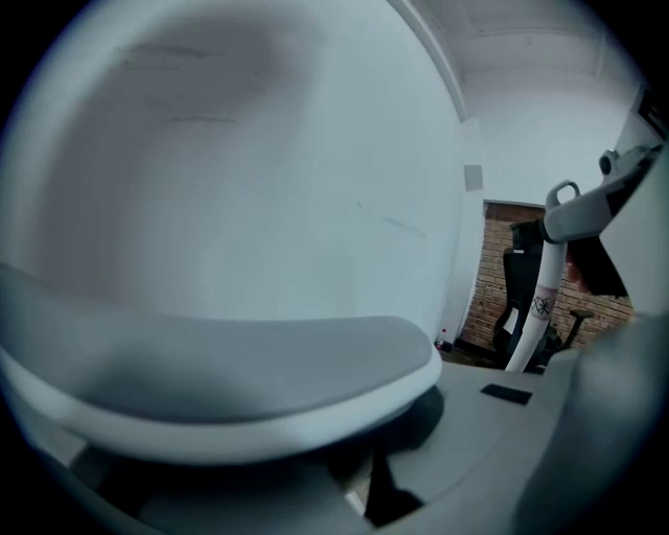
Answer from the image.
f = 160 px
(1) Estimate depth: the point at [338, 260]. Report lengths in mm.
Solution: about 247mm
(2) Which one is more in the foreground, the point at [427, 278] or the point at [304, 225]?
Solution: the point at [304, 225]
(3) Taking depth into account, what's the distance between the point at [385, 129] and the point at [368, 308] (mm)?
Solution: about 393mm
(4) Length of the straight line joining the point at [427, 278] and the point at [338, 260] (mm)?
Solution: about 502mm
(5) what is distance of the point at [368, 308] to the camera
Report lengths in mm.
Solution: about 331mm
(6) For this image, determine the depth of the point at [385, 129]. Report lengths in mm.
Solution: about 267mm
